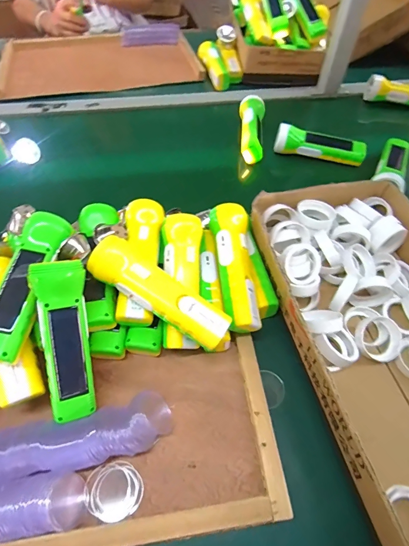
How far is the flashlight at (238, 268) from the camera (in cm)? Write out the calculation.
Edge pixels: (226, 203), (242, 333)
Physical size ≈ 16.8 cm
Size in pixels = sqrt((242 - 226)^2 + (333 - 203)^2) = 131 px
Focal length ≈ 340 px
Depth = focal length * physical size / size in pixels = 340 * 16.8 / 131 = 43.6 cm
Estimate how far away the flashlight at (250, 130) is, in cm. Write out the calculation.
Edge pixels: (251, 94), (251, 165)
Physical size ≈ 14.1 cm
Size in pixels = 165 - 94 = 71 px
Depth = focal length * physical size / size in pixels = 340 * 14.1 / 71 = 67.5 cm
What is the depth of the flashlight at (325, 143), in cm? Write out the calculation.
Edge pixels: (276, 136), (365, 158)
Physical size ≈ 17.7 cm
Size in pixels = sqrt((365 - 276)^2 + (158 - 136)^2) = 92 px
Depth = focal length * physical size / size in pixels = 340 * 17.7 / 92 = 65.4 cm
